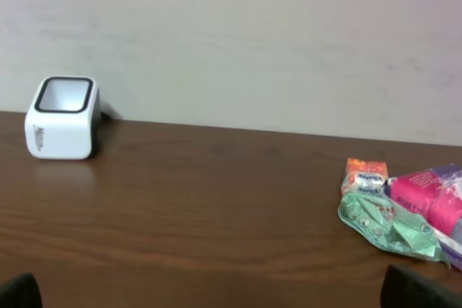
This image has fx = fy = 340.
To get my fingers lined up with the green packet at column 396, row 230, which way and how far do I move sideways, in cm?
From here, 18.8 centimeters right.
Along the approach axis only, how far from the fingertips to the green packet at column 396, row 230, in cm?
20.9 centimeters.
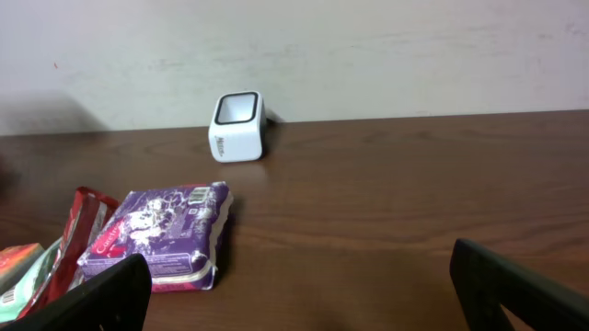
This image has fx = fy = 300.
To get my fingers lined up with the purple pack at column 164, row 225, which way and how far do I move sideways, in cm?
From here, 12.9 centimeters left.
Along the approach axis only, how far from the fingertips to the purple pack at column 164, row 225, in cm?
17.3 centimeters.
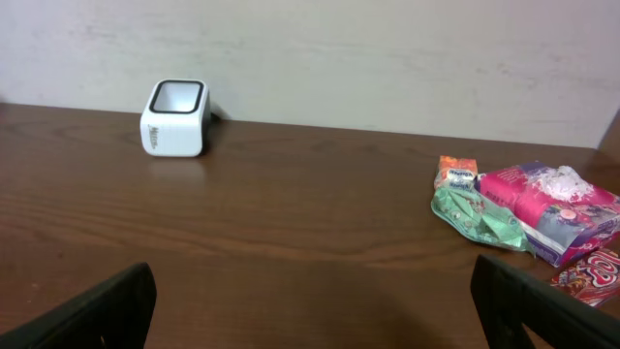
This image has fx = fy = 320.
To get my fingers lined up with the green packet at column 485, row 222, which way and how far do I move sideways, in cm?
From here, 19.0 centimeters right.
Along the approach axis only, how far from the fingertips to the green packet at column 485, row 222, in cm?
21.2 centimeters.
